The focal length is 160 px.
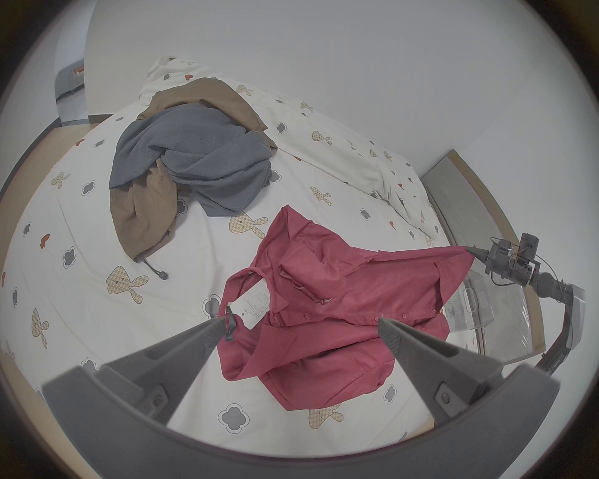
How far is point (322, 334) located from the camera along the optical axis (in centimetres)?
25.5

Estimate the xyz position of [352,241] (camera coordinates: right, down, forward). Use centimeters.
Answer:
(14.7, 0.3, 43.8)

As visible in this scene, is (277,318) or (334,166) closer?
(277,318)

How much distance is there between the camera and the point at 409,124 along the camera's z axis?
790 millimetres

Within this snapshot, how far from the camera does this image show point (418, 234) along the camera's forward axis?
650mm

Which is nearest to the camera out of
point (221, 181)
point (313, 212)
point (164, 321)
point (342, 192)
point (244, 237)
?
point (164, 321)

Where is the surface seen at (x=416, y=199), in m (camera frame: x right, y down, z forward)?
(0.607, -0.214, 0.710)

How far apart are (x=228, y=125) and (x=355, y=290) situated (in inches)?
17.73

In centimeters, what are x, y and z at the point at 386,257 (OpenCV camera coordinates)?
(20.7, 3.9, 35.8)

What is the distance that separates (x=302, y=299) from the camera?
0.29 metres

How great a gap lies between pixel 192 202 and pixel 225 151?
5.17 inches

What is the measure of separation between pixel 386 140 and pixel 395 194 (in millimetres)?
593

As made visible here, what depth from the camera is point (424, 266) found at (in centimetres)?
37.0

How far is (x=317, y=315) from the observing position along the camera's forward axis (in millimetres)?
287

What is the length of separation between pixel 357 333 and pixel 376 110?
1.12 metres

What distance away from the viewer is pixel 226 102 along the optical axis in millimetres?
274

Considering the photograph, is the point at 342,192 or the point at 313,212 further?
the point at 342,192

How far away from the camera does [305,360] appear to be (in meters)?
0.23

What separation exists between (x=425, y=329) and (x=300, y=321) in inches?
15.37

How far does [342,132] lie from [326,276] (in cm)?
82.0

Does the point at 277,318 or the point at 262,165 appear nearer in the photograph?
the point at 277,318

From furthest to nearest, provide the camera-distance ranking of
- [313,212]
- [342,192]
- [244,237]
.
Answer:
[342,192] → [313,212] → [244,237]

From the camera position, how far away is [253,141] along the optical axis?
29.3 cm
